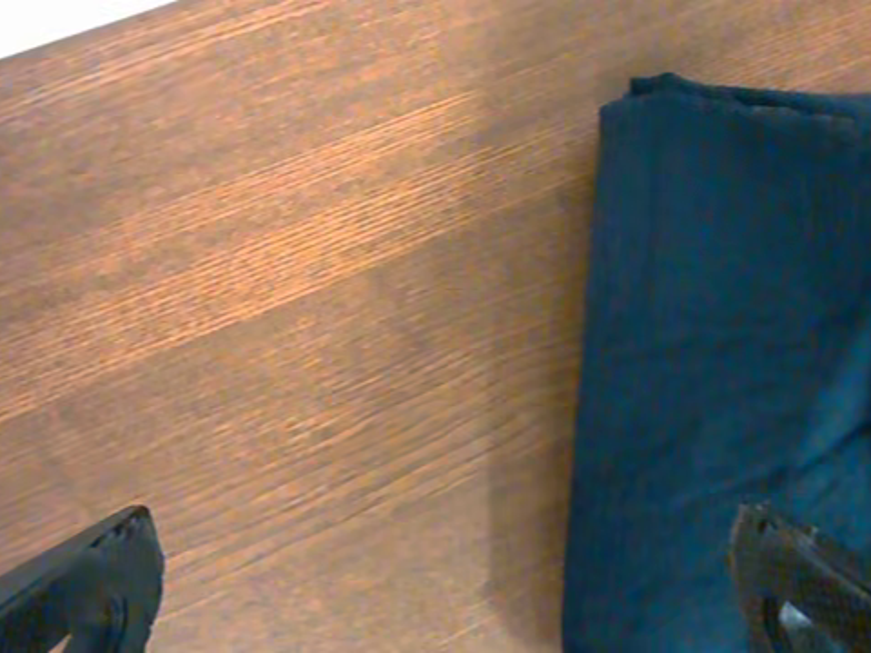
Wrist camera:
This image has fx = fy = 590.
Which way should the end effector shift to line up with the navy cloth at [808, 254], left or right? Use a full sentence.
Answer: Horizontally, the navy cloth at [808, 254] is offset from the gripper to the right.
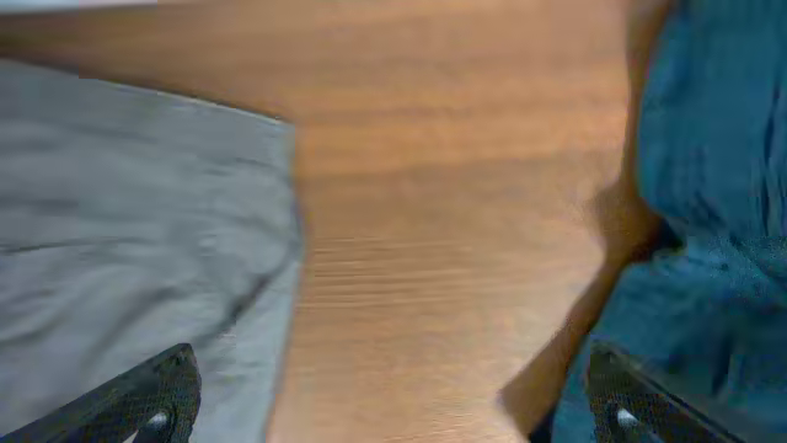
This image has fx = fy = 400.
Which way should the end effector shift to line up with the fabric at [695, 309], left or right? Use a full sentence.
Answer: Horizontally, the fabric at [695, 309] is offset from the gripper to the right.
